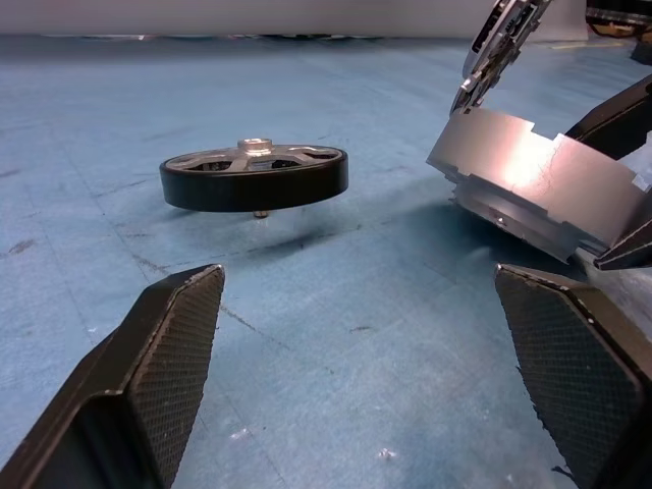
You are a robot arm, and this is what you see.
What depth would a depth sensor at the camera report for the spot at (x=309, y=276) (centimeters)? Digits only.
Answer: 16.0
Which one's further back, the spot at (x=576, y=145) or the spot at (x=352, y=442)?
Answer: spot at (x=576, y=145)
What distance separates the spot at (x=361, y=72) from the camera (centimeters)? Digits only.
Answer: 43.7
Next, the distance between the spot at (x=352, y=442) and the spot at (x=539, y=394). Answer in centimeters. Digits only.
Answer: 4.9
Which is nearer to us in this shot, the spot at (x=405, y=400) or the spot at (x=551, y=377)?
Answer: spot at (x=551, y=377)
